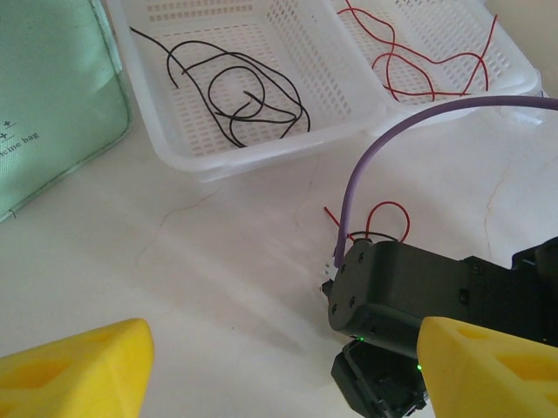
Please compute the straight-line distance between the spot at (331,130) and the spot at (206,16). I need it in millimetres. Just the number.
Answer:
323
How far away does the spot at (206,16) sit from the point where this was shot in millimetres? Just the number.
Answer:
533
the depth at the spot at (363,188) in millimetres? Just the number.
Answer:
466
Depth estimate for the spot at (504,348), please. I need it in millimetres. Just the number.
Answer:
72
